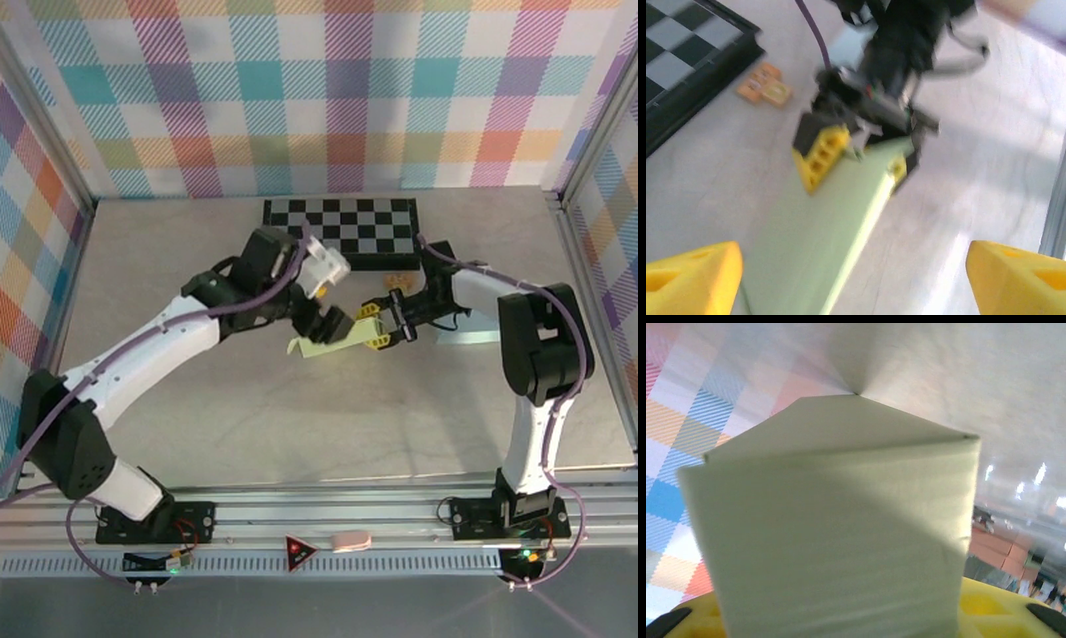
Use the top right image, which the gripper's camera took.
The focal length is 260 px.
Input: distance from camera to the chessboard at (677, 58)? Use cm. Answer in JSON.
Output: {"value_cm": 30.5}
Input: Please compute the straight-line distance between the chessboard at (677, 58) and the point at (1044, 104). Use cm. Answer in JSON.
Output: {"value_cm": 54.2}
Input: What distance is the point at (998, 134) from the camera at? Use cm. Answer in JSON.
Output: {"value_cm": 39.2}
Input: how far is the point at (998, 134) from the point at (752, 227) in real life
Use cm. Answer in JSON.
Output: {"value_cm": 36.5}
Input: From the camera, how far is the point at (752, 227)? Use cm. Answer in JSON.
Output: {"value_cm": 28.7}
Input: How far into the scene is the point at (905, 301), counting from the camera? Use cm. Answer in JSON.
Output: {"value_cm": 28.3}
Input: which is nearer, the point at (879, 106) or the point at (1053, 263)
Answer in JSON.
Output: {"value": "point at (1053, 263)"}
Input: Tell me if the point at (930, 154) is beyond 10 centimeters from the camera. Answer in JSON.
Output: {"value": true}
